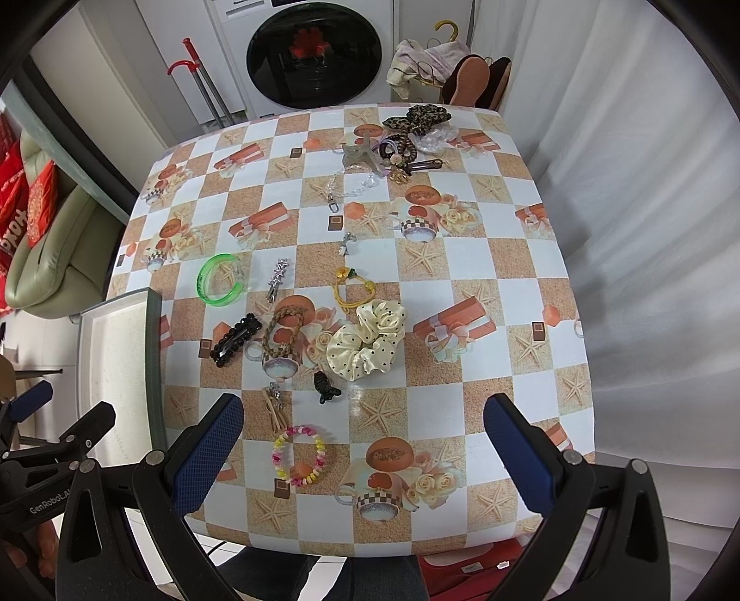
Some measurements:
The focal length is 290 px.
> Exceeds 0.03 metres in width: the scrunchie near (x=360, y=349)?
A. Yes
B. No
A
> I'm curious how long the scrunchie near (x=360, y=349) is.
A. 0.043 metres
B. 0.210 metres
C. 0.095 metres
C
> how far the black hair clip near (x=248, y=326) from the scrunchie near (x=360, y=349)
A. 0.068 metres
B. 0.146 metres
B
